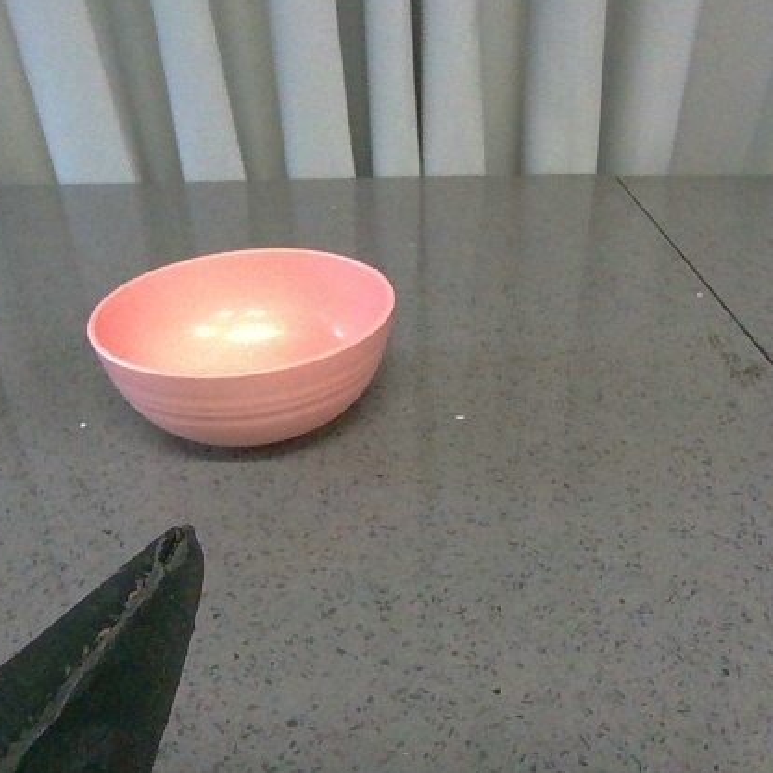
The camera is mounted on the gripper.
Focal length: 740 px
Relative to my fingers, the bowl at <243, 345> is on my left.
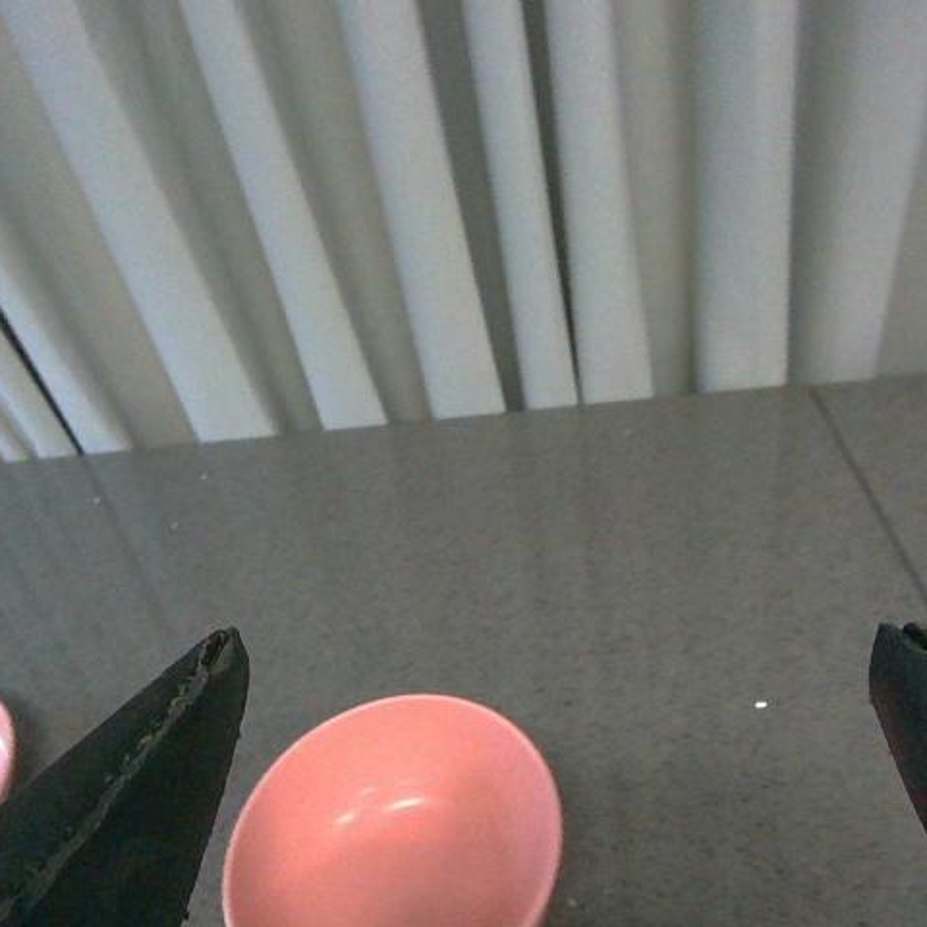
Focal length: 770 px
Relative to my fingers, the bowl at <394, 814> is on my left.
